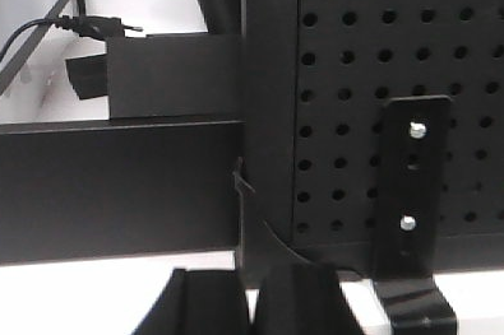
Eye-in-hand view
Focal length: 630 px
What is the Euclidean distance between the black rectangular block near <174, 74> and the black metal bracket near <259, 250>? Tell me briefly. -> Roughly 94 millimetres.
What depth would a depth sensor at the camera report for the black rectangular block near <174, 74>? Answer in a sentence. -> The black rectangular block near <174, 74> sits about 304 millimetres away.
